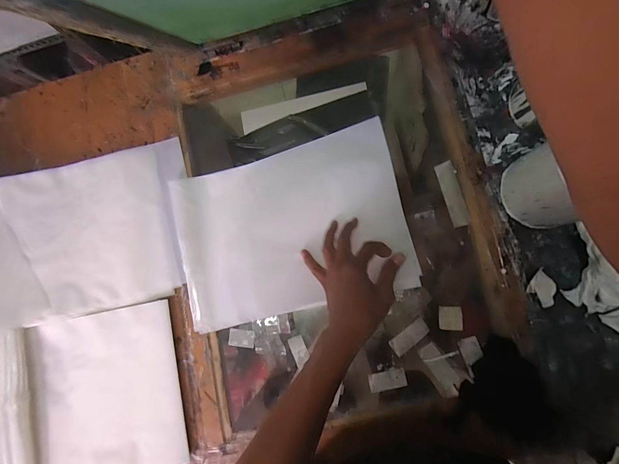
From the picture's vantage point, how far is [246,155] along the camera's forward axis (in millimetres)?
556

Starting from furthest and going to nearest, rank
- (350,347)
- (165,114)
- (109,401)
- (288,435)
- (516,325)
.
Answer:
1. (165,114)
2. (109,401)
3. (516,325)
4. (350,347)
5. (288,435)

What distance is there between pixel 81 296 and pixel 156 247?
14.5cm

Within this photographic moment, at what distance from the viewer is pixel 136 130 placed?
1.893 feet

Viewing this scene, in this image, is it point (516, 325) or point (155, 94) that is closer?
point (516, 325)

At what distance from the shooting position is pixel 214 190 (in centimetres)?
53.0

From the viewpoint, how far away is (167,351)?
0.513 m

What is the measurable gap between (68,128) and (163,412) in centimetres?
52.0

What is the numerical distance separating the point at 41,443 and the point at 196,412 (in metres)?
0.242

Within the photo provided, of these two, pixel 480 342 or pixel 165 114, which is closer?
pixel 480 342

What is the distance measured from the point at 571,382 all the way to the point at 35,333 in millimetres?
806

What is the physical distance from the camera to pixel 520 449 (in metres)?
0.449

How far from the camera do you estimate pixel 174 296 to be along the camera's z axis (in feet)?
1.763

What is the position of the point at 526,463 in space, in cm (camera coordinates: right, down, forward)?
(32.0, 34.2, 47.8)

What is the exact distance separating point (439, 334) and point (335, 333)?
0.193 metres

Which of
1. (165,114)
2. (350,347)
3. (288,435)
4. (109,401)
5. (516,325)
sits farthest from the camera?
(165,114)

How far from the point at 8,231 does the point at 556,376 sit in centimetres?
85.7

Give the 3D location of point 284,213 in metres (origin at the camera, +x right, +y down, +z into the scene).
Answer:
(-0.039, -0.029, 0.499)

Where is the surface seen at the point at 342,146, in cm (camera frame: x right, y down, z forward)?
(4.8, -12.6, 47.8)

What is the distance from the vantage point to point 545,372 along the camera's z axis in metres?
0.452

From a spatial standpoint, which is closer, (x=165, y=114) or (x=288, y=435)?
(x=288, y=435)

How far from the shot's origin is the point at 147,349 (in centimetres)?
51.4

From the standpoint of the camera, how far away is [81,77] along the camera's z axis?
605 millimetres
